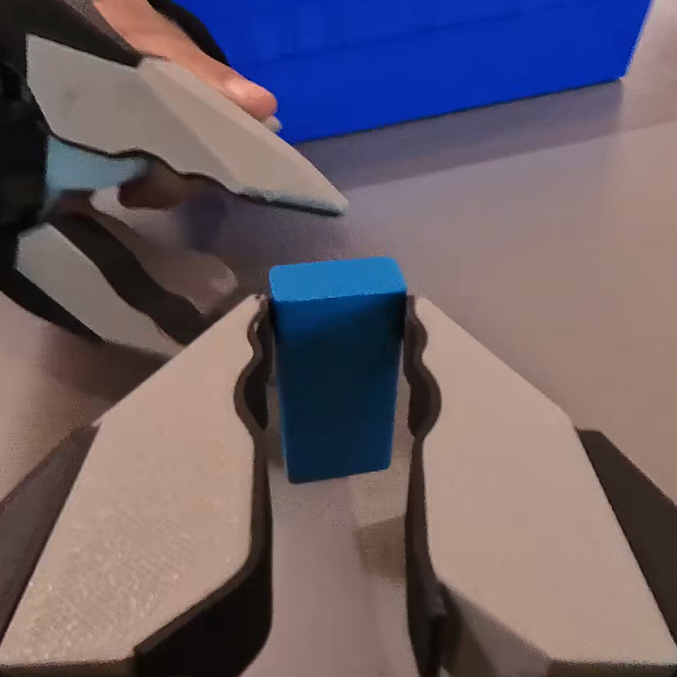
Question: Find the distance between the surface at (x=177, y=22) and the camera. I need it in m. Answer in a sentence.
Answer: The distance between the lens and the surface at (x=177, y=22) is 0.234 m.

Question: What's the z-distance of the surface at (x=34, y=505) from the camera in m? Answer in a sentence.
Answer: From the lens, the surface at (x=34, y=505) is about 0.080 m away.

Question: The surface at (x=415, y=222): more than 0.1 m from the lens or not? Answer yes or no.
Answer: Yes

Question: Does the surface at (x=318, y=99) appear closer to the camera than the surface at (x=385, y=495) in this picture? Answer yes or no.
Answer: No

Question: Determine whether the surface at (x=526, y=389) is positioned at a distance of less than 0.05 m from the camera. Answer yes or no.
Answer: No

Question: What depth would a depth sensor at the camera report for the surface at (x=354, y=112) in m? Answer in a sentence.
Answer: From the lens, the surface at (x=354, y=112) is about 0.351 m away.

